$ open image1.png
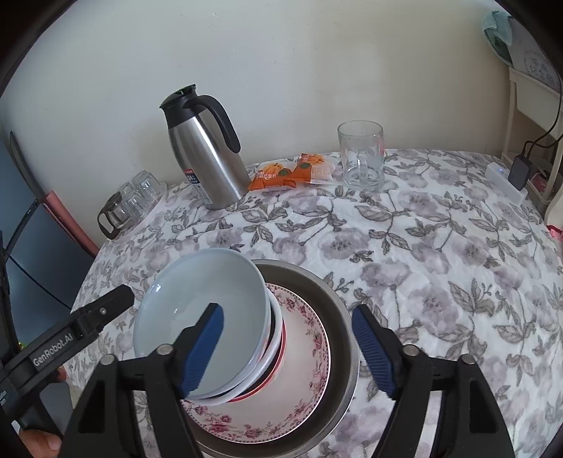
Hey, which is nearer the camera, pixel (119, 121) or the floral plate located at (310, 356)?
The floral plate located at (310, 356).
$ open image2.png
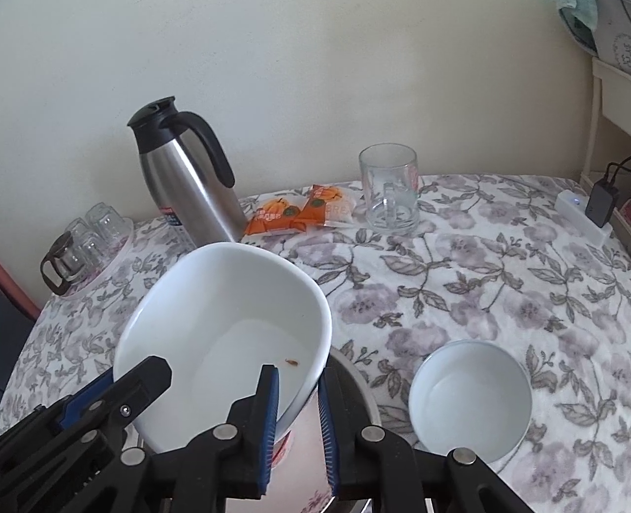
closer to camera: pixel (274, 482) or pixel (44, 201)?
Pixel (274, 482).
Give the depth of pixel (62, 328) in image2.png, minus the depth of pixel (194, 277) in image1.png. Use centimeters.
30.3 cm.
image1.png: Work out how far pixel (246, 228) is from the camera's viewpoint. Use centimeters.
Approx. 38.4 cm.
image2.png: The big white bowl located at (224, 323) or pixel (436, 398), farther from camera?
Pixel (436, 398).
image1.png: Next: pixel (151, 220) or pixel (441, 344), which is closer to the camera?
Pixel (441, 344).
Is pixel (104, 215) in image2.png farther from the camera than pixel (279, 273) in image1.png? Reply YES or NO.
YES.
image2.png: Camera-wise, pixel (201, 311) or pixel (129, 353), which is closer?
Pixel (129, 353).
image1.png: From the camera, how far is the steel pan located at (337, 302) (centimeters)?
Approx. 20.5 cm.
